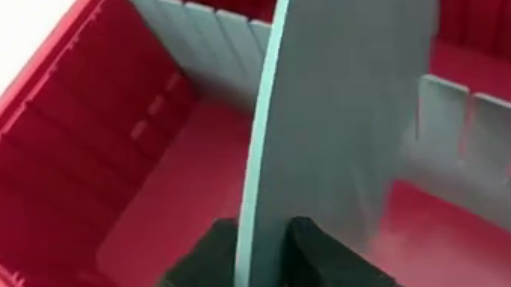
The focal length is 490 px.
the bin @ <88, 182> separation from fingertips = 15.8 in
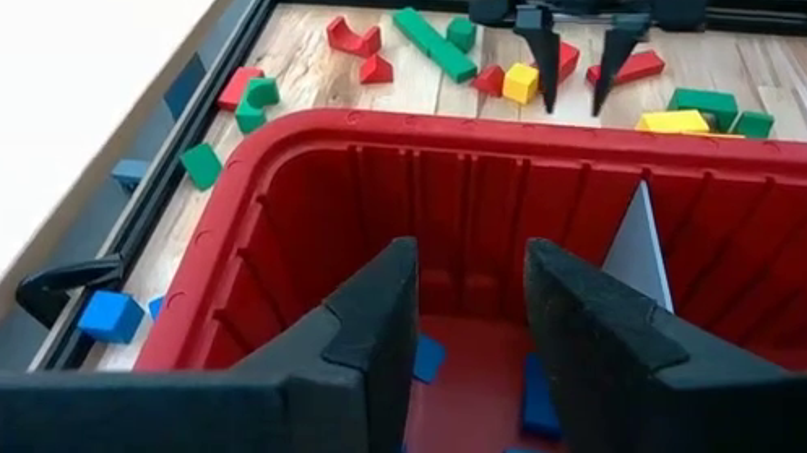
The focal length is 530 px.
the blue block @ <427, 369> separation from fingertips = 12.3 in
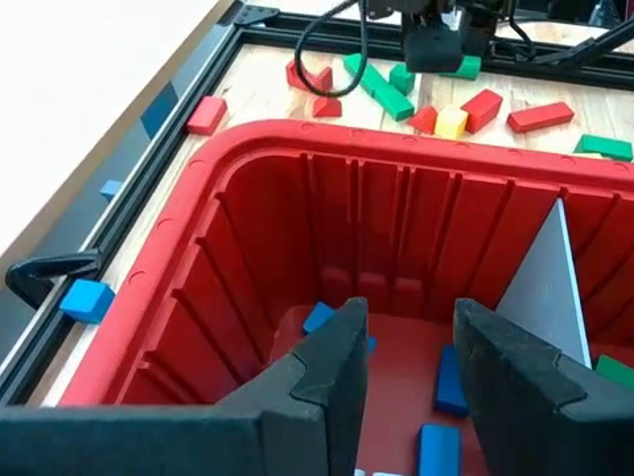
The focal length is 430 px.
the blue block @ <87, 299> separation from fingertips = 14.9 in
